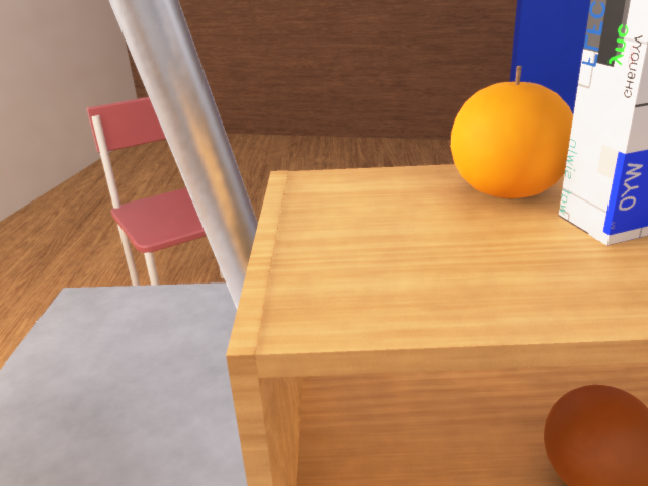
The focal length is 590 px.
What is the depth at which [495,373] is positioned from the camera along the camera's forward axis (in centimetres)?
46.0

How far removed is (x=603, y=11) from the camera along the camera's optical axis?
0.270 metres

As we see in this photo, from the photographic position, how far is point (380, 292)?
27.3 centimetres

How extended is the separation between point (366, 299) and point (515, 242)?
0.307ft

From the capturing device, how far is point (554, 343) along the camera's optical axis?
0.233 meters

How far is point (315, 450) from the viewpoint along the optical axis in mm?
403

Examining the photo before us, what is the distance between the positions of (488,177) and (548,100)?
0.169 ft

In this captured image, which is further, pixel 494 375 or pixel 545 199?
pixel 494 375

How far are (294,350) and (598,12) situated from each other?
0.685ft

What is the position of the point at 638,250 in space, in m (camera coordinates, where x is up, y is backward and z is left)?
(-0.004, -0.293, -0.158)

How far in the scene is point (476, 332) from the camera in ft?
0.795

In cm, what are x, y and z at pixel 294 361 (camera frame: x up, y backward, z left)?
(-4.8, -23.9, 1.2)

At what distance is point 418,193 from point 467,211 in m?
0.037

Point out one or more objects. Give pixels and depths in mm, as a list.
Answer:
- ball (603, 438): 324 mm

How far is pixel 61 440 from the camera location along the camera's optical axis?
66.2 centimetres

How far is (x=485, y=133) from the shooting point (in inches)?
12.63
